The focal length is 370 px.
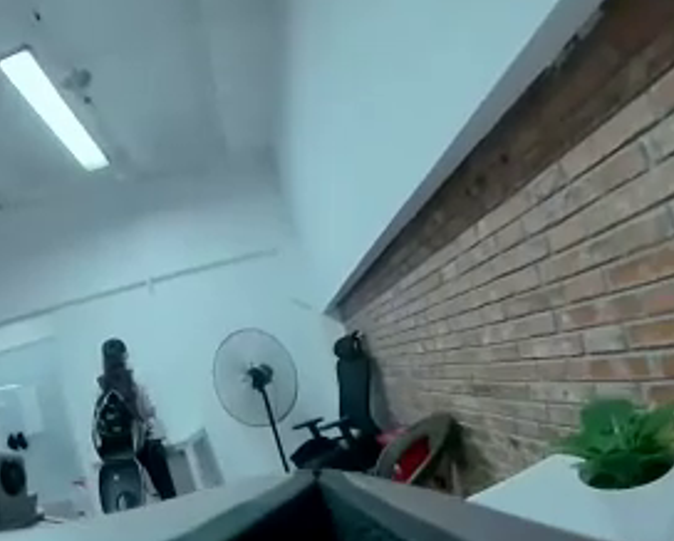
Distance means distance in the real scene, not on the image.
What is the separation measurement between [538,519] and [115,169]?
399.6cm

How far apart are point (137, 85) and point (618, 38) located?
2.941m

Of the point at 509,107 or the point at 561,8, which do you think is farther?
the point at 509,107

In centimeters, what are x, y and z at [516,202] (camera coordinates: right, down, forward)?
(44.3, -17.0, 87.7)

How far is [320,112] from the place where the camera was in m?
1.796

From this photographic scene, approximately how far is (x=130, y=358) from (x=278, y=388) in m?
1.412

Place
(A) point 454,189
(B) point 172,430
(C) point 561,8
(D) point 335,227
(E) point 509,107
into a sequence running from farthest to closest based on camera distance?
(B) point 172,430 → (D) point 335,227 → (A) point 454,189 → (E) point 509,107 → (C) point 561,8

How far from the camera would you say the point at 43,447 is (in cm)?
278.3

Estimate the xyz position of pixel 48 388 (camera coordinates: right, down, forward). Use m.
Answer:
(-2.756, 1.108, 2.916)

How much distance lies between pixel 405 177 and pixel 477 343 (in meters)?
0.593

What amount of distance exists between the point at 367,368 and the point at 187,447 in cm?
147.6

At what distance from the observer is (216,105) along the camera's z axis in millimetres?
2845

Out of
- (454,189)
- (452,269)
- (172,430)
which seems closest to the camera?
(454,189)

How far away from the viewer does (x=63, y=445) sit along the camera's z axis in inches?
110.81

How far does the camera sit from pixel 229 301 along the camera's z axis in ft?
10.734

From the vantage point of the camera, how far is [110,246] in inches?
126.78

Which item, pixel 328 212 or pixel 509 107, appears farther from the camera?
pixel 328 212

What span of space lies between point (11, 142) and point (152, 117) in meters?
1.293

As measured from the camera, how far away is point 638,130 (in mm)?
525

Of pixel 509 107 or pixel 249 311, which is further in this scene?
pixel 249 311

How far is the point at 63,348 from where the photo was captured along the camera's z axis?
295.9 centimetres

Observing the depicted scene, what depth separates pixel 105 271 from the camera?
316.3 cm

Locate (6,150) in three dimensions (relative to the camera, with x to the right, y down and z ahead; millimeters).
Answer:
(-2869, -1093, 2536)
